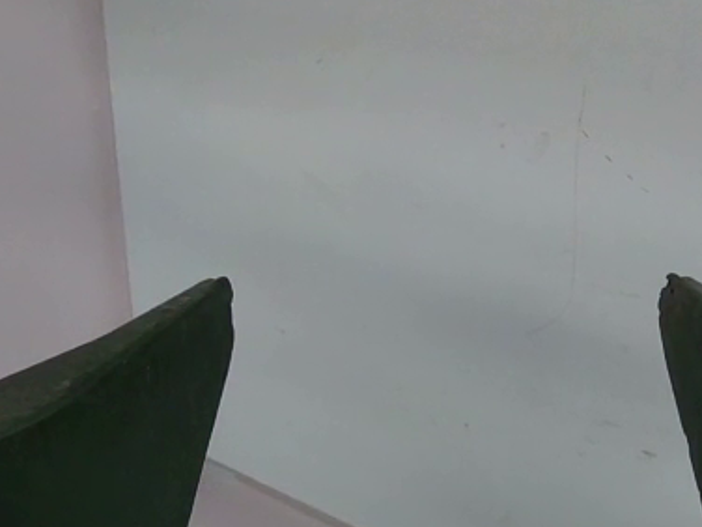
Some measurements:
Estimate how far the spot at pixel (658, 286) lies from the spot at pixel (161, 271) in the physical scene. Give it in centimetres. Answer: Estimated: 42.0 cm.
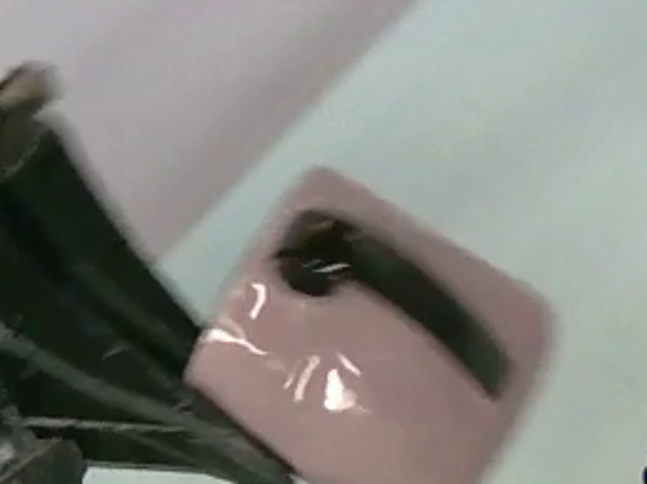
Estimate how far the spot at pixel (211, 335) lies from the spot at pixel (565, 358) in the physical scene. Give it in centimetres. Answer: Estimated: 36.3 cm.
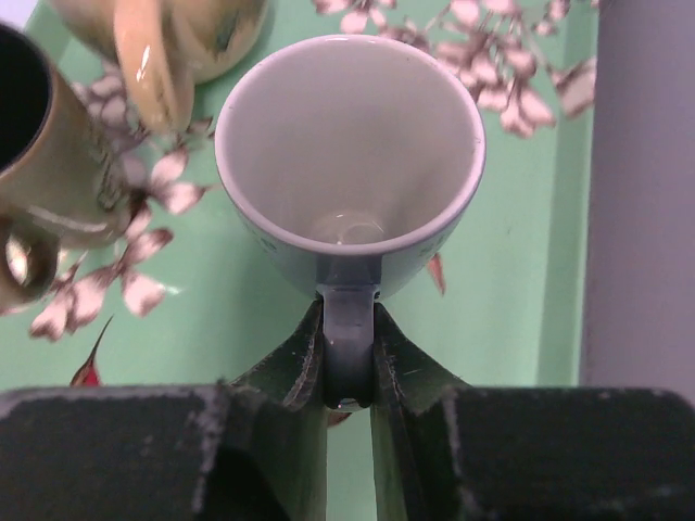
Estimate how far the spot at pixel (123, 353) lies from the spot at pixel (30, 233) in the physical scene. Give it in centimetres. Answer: Estimated: 7.1 cm.
